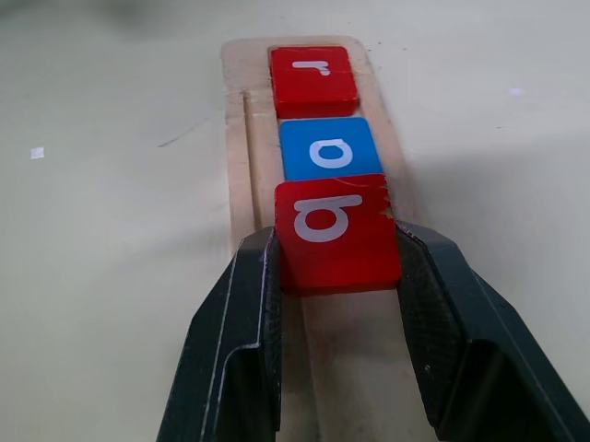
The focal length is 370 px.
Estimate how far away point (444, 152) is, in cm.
13.0
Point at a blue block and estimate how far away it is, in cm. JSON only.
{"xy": [326, 147], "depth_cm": 12.4}
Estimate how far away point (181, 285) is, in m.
0.10
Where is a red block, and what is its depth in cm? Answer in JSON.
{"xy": [314, 87], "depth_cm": 13.8}
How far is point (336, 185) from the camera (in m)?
0.11
